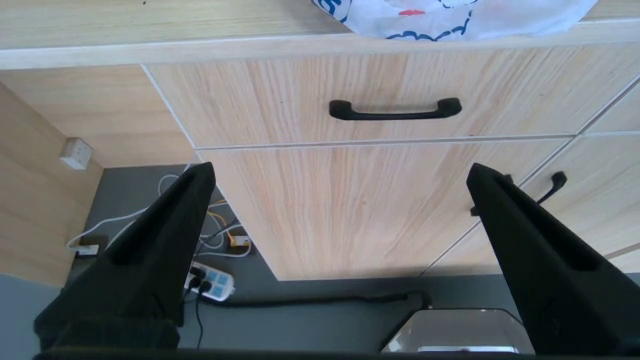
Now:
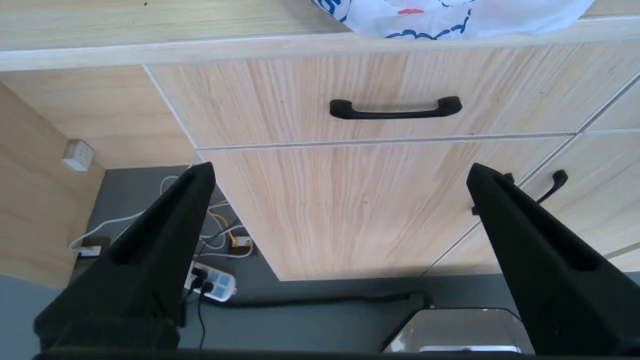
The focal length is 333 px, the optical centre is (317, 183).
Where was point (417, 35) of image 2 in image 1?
[418, 36]
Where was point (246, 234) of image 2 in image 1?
[244, 233]
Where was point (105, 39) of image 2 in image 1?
[103, 38]
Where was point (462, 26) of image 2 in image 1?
[463, 28]
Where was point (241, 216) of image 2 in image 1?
[239, 216]
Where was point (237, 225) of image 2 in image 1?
[235, 224]
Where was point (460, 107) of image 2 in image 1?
[460, 108]
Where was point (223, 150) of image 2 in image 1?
[222, 150]
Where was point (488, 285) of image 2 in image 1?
[487, 285]
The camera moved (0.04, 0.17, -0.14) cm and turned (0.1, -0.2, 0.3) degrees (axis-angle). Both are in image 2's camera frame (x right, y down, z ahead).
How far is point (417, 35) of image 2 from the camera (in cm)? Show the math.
Same point in image 1: (418, 36)
Lens distortion: small
Without the rotation = (418, 36) rotated by (-0.1, 0.2, -0.3) degrees = (418, 36)
Shift in x = 418 - 417 = 1 px, too small to triangulate
Depth ~ 23.1 cm
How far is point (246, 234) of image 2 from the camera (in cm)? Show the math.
Same point in image 1: (244, 233)
Lens distortion: small
Without the rotation = (244, 233) rotated by (-0.1, 0.2, -0.3) degrees = (245, 234)
Shift in x = 245 - 246 = -1 px, too small to triangulate
Depth ~ 107.9 cm
